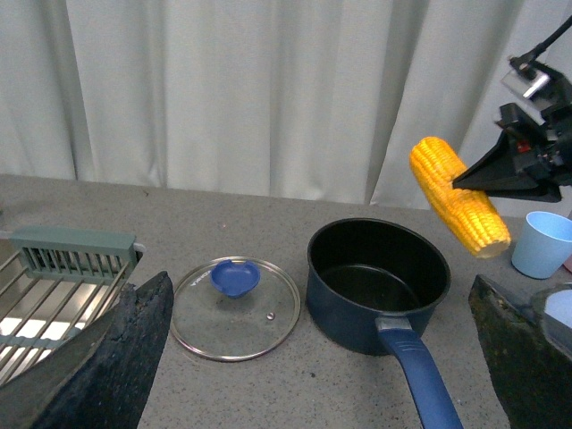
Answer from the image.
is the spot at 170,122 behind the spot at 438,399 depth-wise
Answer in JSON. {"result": true}
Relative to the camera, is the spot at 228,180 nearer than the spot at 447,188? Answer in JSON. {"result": false}
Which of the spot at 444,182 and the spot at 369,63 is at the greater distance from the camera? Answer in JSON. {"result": "spot at 369,63"}
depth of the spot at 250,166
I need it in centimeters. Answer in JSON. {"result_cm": 67.6}
